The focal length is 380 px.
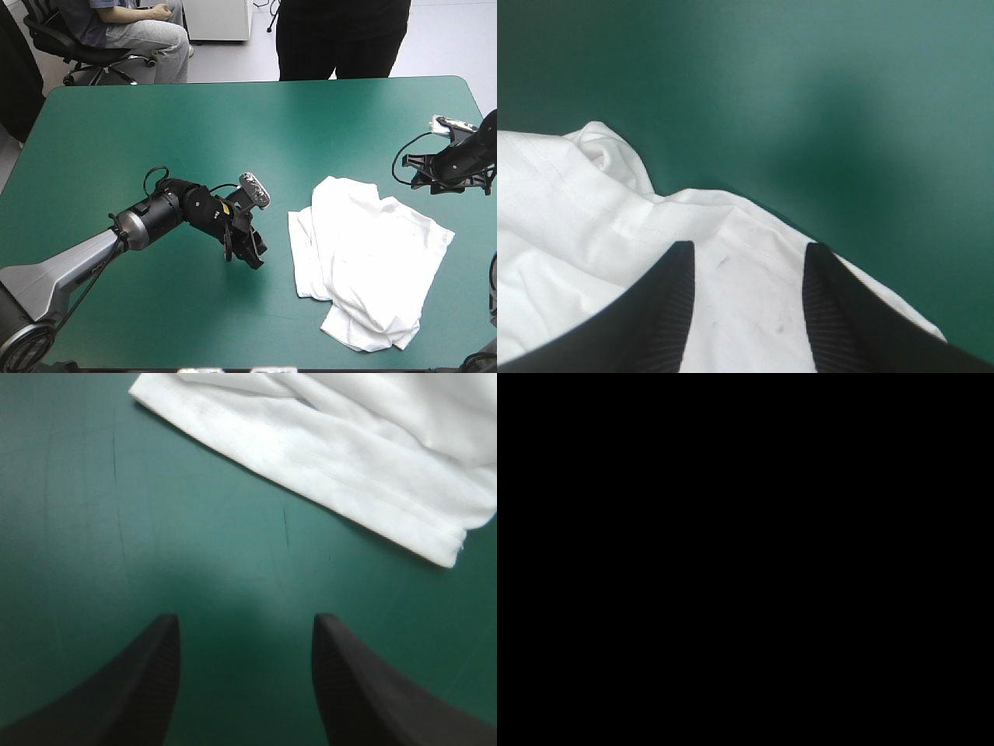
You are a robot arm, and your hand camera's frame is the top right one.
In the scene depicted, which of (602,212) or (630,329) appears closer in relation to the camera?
(630,329)

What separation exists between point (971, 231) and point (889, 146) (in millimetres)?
53

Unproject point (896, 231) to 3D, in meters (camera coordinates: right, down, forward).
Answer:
(0.072, 0.030, 0.184)

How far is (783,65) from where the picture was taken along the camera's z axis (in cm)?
18.3

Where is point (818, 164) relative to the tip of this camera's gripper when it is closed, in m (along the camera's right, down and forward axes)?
(0.035, -0.034, 0.065)

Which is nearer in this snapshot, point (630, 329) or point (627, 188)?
point (630, 329)

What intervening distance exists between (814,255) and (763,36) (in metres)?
0.115

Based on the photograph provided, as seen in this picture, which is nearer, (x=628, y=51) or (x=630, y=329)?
(x=630, y=329)

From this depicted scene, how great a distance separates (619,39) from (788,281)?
6.04 inches

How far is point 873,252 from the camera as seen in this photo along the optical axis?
0.189 meters

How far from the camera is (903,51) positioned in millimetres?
170

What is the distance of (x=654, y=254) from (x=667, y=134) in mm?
65

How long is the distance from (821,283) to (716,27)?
137mm

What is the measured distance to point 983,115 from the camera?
6.57 inches

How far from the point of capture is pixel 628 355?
0.063m

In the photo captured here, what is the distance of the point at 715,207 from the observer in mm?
204

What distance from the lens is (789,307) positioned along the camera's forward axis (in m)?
0.204

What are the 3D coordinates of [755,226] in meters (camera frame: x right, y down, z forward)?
(0.006, 0.031, 0.201)

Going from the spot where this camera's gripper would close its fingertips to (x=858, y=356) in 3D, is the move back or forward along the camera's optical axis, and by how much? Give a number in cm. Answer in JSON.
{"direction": "back", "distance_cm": 5.3}

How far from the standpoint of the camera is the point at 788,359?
210 mm

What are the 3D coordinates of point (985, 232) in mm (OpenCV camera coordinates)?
(109, 29, 175)

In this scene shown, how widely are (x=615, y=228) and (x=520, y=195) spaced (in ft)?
0.209

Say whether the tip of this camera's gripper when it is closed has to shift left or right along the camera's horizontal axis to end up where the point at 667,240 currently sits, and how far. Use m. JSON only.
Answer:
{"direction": "left", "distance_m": 0.043}

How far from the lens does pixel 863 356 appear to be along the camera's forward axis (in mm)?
67

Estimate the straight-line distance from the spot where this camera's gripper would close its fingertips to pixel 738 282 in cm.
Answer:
9.2
